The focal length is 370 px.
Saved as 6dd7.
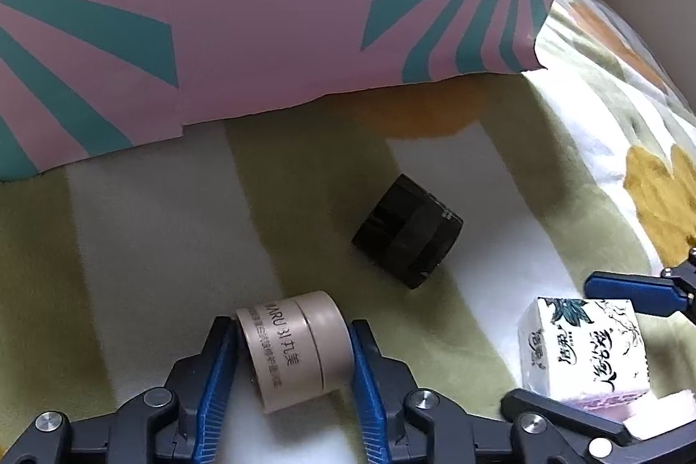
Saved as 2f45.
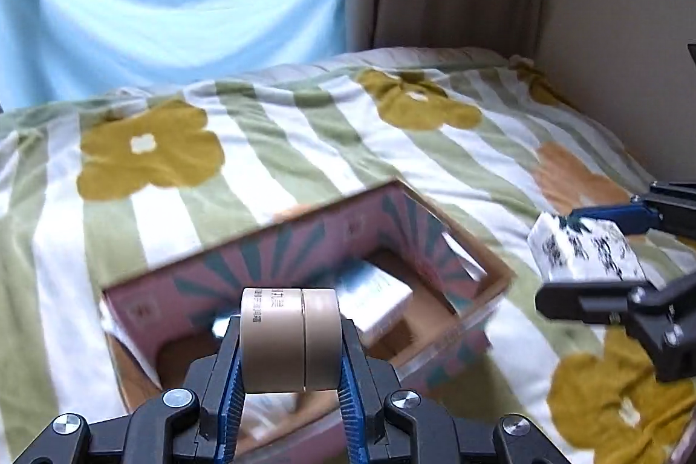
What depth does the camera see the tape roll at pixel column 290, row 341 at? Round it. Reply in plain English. In this image, the depth of the tape roll at pixel column 290, row 341 is roughly 10 cm.
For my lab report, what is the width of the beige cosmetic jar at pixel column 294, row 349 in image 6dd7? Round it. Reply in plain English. The physical width of the beige cosmetic jar at pixel column 294, row 349 in image 6dd7 comes out to 3 cm.
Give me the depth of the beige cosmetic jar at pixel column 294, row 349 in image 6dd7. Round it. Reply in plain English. The distance from the camera to the beige cosmetic jar at pixel column 294, row 349 in image 6dd7 is 10 cm.
